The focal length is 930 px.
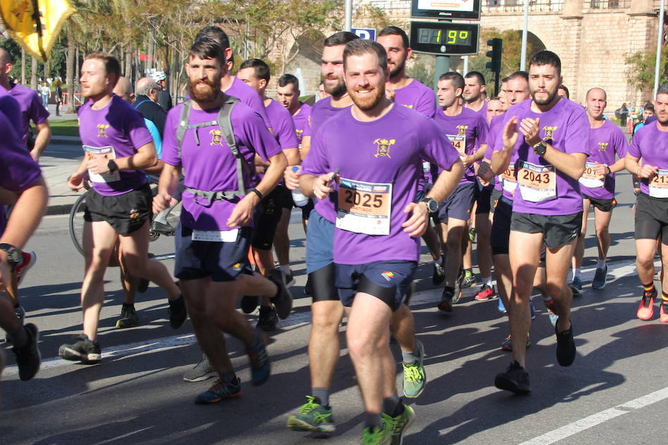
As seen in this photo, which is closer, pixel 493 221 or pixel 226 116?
pixel 226 116

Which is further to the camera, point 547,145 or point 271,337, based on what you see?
point 271,337

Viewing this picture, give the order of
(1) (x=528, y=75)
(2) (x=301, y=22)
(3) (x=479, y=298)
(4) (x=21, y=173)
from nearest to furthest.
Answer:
(4) (x=21, y=173)
(1) (x=528, y=75)
(3) (x=479, y=298)
(2) (x=301, y=22)

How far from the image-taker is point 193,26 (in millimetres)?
50226

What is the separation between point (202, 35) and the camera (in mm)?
5526

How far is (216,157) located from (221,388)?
134 cm

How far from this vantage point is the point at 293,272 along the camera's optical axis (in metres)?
10.00

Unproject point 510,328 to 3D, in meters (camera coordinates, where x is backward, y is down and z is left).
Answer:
(-5.76, 0.66, -1.10)

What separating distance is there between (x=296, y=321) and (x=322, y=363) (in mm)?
2998

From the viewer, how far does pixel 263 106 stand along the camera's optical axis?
688 centimetres

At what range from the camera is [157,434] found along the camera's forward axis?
4941 millimetres

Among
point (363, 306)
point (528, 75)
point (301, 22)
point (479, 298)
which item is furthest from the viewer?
point (301, 22)

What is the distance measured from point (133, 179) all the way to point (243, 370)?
150 centimetres

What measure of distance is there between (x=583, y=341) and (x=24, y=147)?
17.0 ft

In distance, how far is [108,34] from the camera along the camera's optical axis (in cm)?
4761

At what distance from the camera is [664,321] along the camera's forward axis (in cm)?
803

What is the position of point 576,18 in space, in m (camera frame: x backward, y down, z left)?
(-72.74, -16.04, -19.10)

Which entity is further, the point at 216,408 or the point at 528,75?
the point at 528,75

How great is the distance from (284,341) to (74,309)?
6.32ft

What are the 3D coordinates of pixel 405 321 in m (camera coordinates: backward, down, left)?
(-5.27, 0.56, -0.41)

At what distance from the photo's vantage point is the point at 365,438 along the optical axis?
14.1 ft

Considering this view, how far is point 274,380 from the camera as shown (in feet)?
19.7

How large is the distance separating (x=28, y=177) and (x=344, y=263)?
1797 mm
